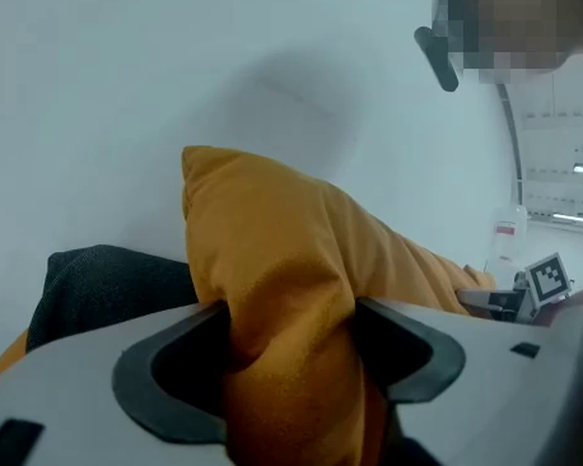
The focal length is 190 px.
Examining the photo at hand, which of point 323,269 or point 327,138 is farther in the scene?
point 327,138

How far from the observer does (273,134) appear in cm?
23.1

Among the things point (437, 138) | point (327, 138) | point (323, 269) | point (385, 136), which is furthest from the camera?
point (437, 138)

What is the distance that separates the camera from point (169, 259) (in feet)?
0.653

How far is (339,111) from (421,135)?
0.276 meters

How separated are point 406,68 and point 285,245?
557 mm

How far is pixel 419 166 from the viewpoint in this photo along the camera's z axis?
0.389 meters

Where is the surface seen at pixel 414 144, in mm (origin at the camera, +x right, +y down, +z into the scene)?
(290, -202, 369)

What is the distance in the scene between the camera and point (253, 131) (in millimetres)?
220

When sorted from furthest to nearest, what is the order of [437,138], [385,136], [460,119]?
[460,119] > [437,138] > [385,136]

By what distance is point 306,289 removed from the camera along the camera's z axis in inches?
3.10

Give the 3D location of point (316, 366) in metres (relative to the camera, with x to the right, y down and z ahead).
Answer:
(0.010, 0.056, 0.073)

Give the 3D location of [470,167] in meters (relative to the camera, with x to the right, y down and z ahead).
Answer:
(0.736, -0.249, 0.576)

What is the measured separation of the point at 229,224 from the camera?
8.8 cm

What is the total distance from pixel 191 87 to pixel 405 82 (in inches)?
18.15

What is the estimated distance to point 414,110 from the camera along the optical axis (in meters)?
0.354

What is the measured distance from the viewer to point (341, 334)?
0.083 meters

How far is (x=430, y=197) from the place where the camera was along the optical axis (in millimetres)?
435

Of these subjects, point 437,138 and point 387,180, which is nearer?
point 387,180

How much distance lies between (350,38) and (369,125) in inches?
7.21

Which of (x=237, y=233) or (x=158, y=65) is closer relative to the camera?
(x=237, y=233)

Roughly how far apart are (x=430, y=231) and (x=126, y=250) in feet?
2.088

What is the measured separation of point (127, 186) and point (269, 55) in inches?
9.94
